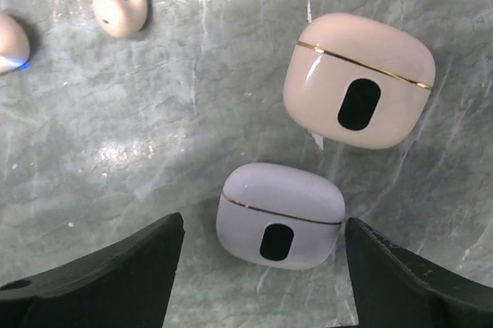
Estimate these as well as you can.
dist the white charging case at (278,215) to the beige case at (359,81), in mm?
60 millimetres
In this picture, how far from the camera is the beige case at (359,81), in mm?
122 millimetres
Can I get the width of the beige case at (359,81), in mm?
51 millimetres
